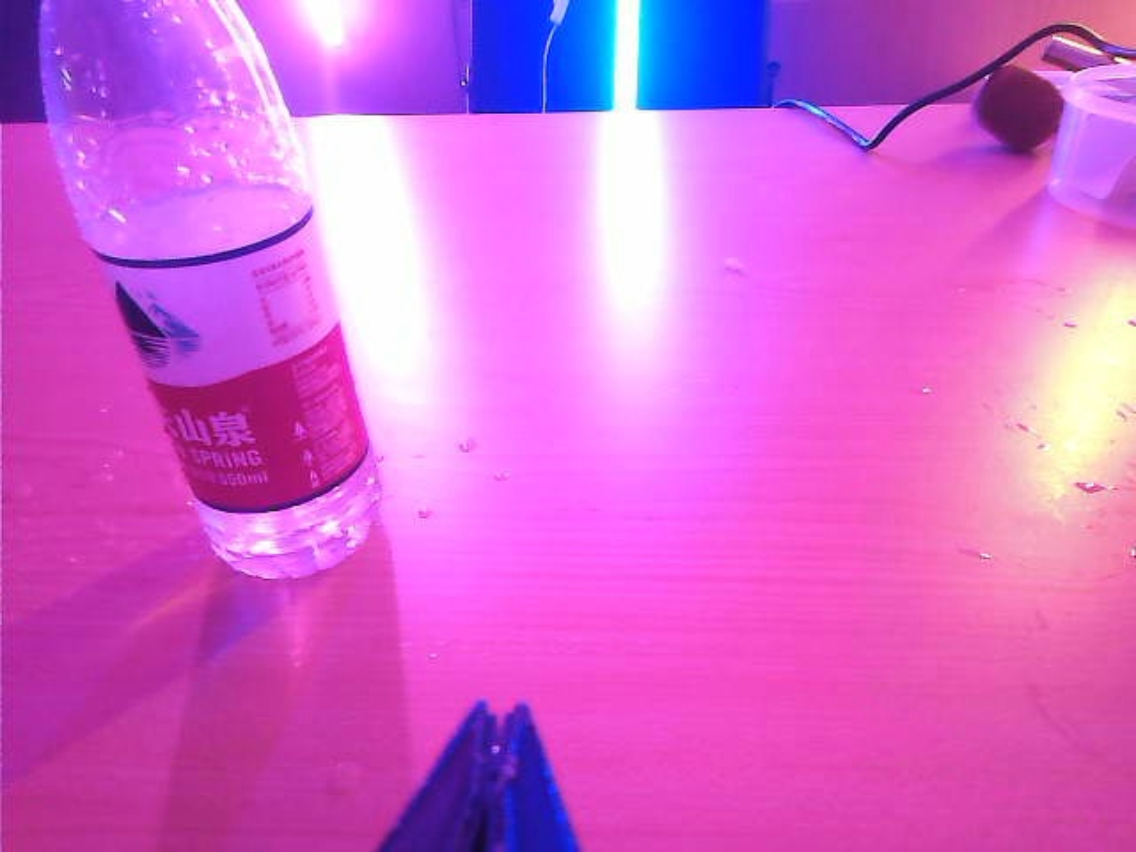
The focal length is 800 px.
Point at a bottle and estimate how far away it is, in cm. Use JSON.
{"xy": [180, 155], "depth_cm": 21.5}
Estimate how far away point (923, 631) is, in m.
0.27
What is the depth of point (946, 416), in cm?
37.2
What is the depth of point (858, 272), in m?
0.50
